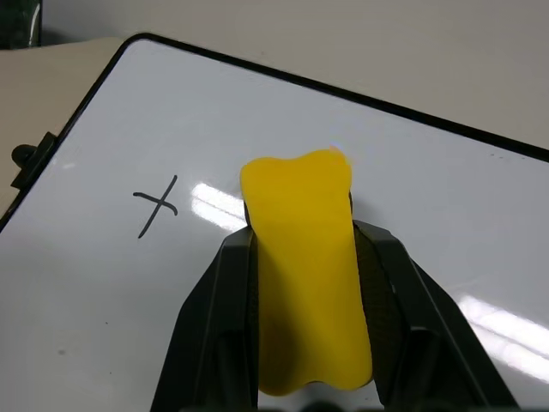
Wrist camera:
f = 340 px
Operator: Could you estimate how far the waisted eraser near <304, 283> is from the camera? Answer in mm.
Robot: Around 91 millimeters.
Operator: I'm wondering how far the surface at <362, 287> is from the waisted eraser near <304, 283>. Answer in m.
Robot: Around 0.015 meters.
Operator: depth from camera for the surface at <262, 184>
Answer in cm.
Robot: The depth is 10.4 centimeters.
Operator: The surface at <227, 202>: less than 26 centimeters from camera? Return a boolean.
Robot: True
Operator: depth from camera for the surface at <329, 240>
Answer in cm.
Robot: About 9.4 centimeters.
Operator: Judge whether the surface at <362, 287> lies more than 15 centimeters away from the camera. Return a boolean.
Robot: False
